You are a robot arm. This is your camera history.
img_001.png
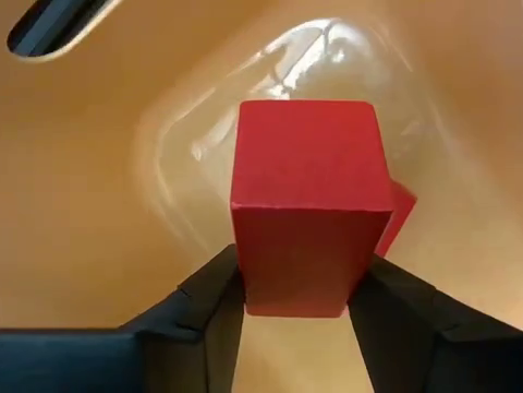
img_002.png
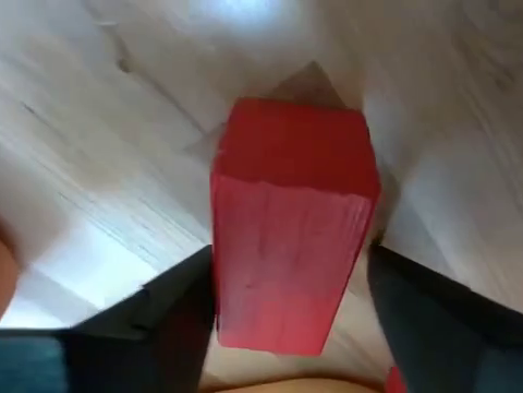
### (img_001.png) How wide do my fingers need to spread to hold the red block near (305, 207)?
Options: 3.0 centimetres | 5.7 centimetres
3.0 centimetres

